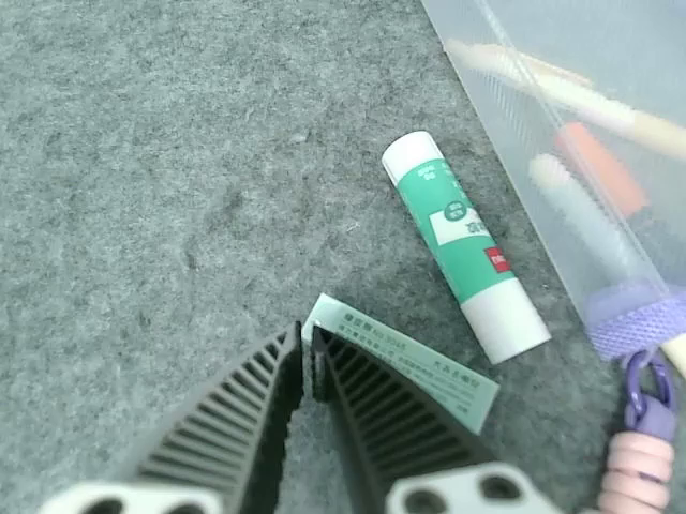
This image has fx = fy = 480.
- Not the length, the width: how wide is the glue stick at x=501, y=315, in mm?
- approx. 19 mm
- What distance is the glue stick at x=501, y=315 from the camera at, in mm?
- approx. 144 mm
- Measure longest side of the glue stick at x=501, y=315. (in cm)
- approx. 8 cm
